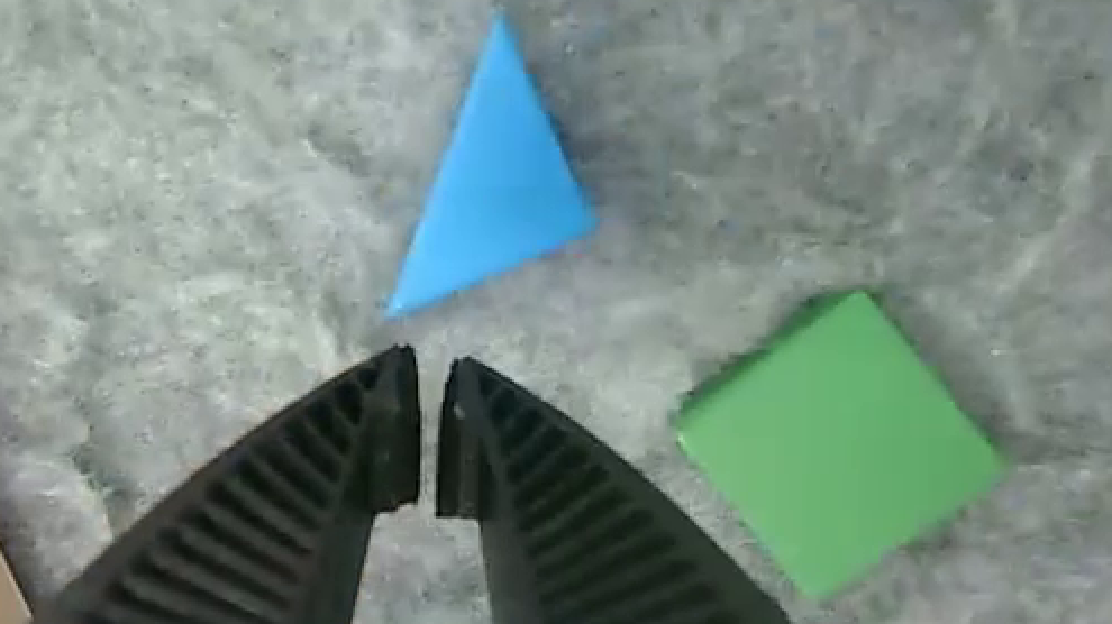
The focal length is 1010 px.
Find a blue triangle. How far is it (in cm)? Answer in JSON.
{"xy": [490, 180], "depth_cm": 15.4}
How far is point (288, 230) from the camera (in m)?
0.167
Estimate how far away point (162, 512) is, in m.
0.095
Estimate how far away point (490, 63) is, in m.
0.151
